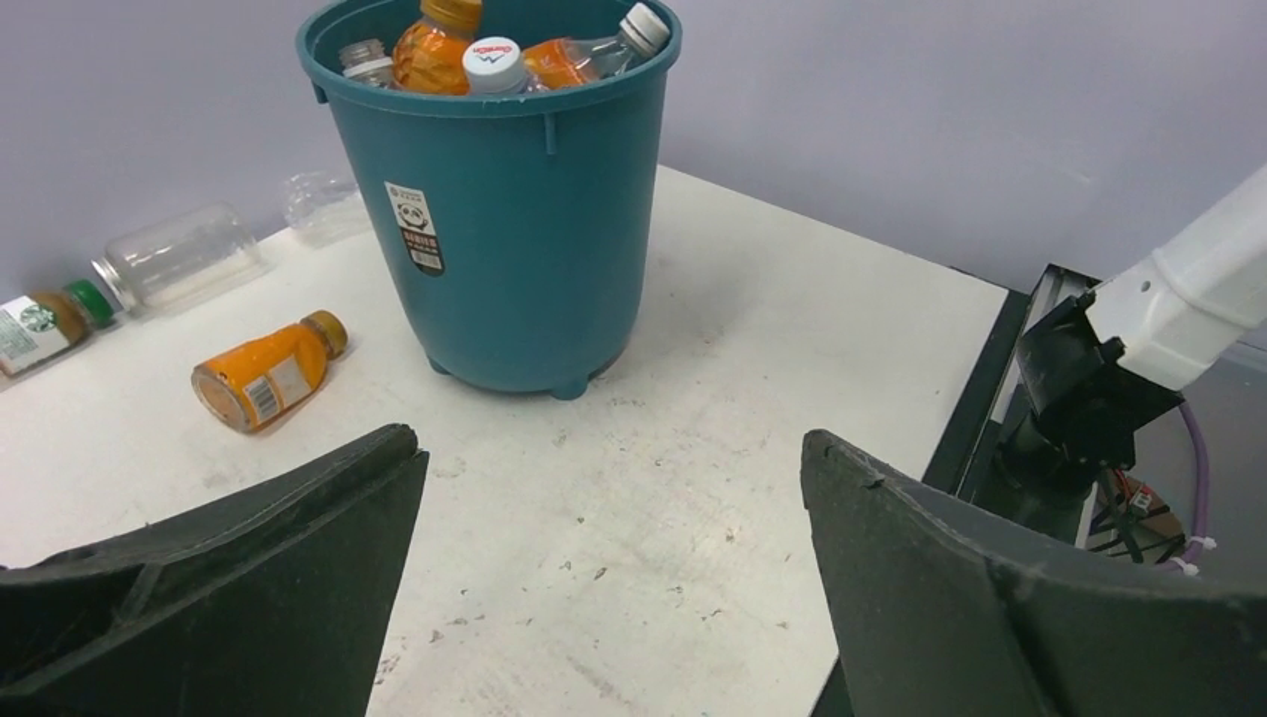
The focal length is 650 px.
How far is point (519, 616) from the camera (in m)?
0.42
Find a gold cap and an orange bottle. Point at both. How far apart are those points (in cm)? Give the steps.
Gold cap: at (323, 321), depth ≈ 56.4 cm
Orange bottle: at (262, 377), depth ≈ 50.1 cm
Offset in the image plane ≈ 5.1 cm
Depth offset = 56.4 - 50.1 = 6.3 cm
Total distance = sqrt(offset in the image plane^2 + depth offset^2) = sqrt(5.1^2 + 6.3^2) = 8.1 cm
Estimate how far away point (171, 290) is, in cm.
62.1
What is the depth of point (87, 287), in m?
0.58
